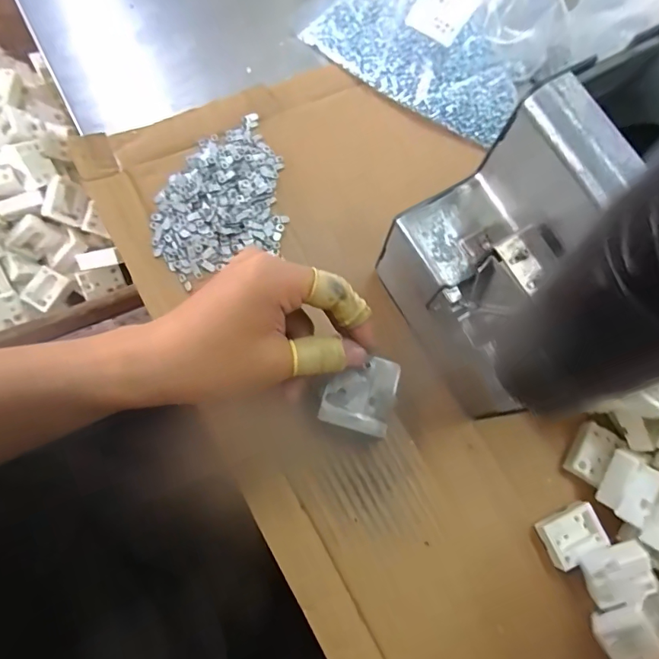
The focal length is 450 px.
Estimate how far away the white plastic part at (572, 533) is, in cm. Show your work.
Edge pixels: (546, 551), (600, 522)
Real size ≈ 3.9 cm
Size in pixels = √((600 - 546)² + (551 - 522)²) = 61 px
Depth = focal length · real size / size in pixels = 450 · 3.9 / 61 = 28.8 cm
